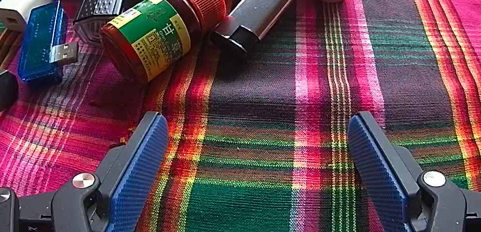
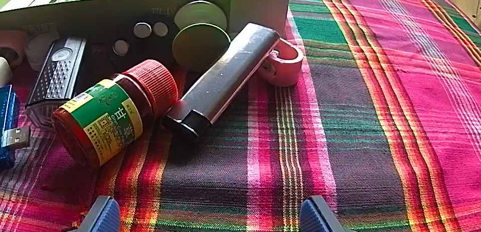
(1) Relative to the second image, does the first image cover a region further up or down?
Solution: Down
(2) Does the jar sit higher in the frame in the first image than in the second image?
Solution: Yes
